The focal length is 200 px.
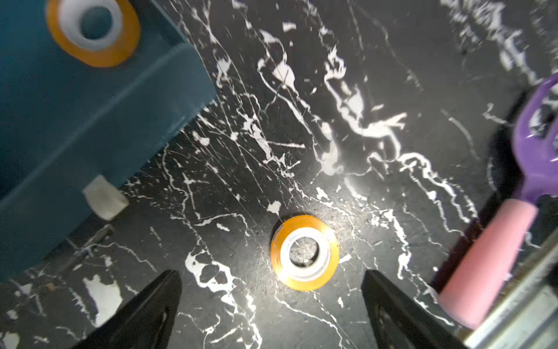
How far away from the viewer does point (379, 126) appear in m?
0.159

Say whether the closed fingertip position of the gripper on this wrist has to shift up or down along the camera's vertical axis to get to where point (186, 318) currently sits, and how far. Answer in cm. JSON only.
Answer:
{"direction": "down", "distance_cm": 5.9}

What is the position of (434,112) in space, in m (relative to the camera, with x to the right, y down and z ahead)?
(0.133, -0.045, 0.161)

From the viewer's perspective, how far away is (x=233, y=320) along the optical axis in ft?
0.514

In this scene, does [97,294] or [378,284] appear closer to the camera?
[378,284]

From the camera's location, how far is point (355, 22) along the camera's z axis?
0.508ft

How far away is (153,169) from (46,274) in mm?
110

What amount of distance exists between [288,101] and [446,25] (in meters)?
0.144

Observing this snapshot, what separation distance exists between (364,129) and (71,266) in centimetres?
24.9

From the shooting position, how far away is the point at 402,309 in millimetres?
72

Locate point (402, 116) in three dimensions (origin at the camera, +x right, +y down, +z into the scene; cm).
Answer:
(10.6, -4.2, 16.0)

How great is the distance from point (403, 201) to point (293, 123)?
0.360 ft

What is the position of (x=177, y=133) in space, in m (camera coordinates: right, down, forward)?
(-0.072, -0.026, 0.147)

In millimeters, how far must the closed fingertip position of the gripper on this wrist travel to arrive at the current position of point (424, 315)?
60

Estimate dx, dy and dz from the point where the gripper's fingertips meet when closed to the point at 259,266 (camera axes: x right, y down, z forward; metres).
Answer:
(-0.011, 0.022, 0.061)

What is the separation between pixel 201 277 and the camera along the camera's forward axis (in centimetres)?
15.4

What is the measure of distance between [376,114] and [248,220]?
5.15 inches

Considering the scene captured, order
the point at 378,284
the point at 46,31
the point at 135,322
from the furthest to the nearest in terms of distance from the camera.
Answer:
the point at 46,31 > the point at 378,284 > the point at 135,322

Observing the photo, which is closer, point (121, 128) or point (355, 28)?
point (121, 128)

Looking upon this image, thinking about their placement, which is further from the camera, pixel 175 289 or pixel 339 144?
pixel 339 144

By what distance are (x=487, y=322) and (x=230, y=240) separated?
0.768 ft

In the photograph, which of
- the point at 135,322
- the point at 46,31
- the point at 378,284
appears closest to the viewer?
the point at 135,322

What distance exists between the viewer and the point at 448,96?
16.2 centimetres

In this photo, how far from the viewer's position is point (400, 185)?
161mm

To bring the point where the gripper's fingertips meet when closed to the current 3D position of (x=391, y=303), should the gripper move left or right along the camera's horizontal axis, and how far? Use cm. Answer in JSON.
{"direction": "right", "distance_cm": 4.7}

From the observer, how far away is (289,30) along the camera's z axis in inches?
5.98

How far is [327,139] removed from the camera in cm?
15.7
